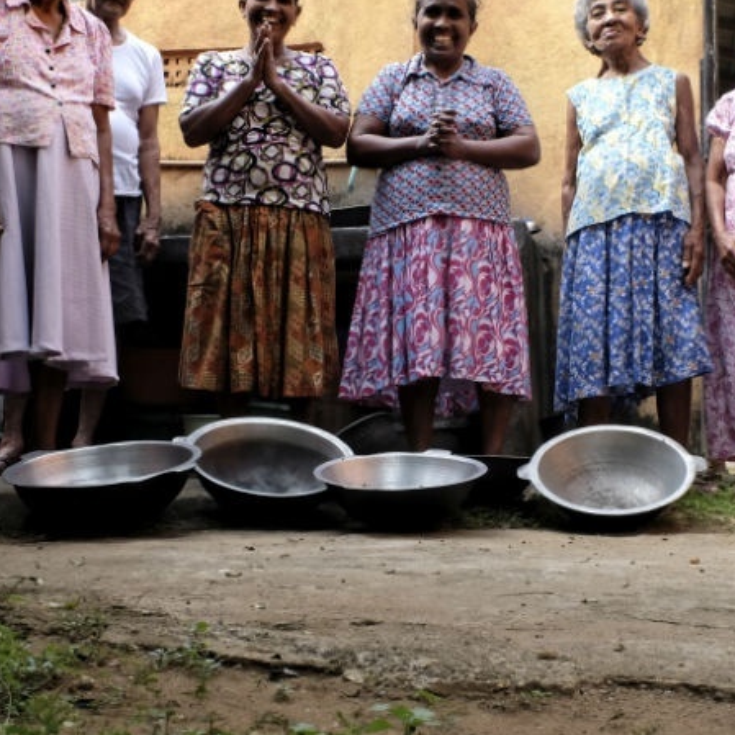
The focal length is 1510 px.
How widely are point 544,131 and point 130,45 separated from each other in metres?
2.62

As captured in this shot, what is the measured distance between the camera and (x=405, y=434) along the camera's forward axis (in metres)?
5.16

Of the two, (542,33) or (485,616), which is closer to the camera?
(485,616)

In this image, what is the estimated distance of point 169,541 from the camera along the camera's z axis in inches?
156

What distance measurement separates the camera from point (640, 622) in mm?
2817

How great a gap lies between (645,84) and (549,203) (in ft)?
6.91

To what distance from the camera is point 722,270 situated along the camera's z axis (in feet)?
17.9

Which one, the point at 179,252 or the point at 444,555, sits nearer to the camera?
the point at 444,555

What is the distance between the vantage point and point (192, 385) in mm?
4947

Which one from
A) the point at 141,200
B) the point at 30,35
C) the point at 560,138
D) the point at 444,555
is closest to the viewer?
the point at 444,555

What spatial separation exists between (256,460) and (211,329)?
56 cm

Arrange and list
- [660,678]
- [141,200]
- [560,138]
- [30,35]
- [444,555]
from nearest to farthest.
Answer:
1. [660,678]
2. [444,555]
3. [30,35]
4. [141,200]
5. [560,138]

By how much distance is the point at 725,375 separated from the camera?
545 cm

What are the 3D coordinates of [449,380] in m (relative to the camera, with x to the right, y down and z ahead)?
(0.28, 0.04, 5.15)

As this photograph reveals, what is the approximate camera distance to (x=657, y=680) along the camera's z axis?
2434 mm

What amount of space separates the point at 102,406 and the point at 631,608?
2.95 meters

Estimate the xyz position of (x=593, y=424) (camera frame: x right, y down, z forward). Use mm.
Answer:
(780, 197, 5189)

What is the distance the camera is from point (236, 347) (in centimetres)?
496

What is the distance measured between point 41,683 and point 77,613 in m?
0.45

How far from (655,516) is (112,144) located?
7.19ft

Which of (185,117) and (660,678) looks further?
(185,117)

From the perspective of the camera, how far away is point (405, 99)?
513 cm

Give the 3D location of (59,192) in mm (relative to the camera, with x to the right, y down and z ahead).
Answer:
(-950, -542, 4663)
